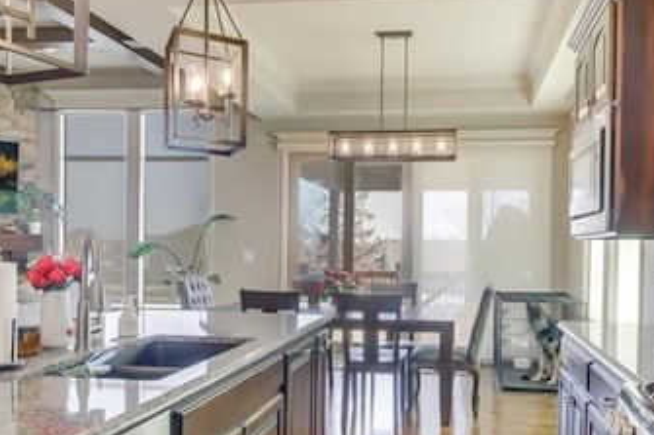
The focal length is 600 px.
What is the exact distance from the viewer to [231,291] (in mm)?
6873

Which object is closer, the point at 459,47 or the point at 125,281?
the point at 459,47

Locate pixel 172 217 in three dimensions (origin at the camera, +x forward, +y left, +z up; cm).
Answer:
(713, 170, -2)

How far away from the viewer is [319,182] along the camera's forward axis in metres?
6.84

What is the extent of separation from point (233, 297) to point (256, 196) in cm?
117

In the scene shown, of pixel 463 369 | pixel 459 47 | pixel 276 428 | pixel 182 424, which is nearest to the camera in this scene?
pixel 182 424

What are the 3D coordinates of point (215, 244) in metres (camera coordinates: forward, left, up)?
(6.93, 1.20, -0.32)

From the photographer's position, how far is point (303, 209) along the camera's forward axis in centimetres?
685

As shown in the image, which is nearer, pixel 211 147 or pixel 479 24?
pixel 211 147

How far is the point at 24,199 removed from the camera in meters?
7.08

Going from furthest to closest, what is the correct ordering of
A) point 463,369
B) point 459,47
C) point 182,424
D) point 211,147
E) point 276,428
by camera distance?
1. point 459,47
2. point 463,369
3. point 211,147
4. point 276,428
5. point 182,424

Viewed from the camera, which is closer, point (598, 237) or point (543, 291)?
point (598, 237)

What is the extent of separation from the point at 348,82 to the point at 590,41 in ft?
12.5

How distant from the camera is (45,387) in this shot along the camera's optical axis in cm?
156

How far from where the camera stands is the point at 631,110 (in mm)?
2293

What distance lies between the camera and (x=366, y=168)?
671 centimetres

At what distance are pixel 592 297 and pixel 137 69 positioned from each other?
16.8 feet

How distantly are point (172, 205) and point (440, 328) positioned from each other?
402 cm

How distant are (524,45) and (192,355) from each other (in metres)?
3.98

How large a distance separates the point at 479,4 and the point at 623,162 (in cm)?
235

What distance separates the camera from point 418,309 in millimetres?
6185

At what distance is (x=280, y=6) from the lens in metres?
4.56

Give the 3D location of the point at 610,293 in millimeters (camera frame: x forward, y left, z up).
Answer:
(4726, -2357, -630)
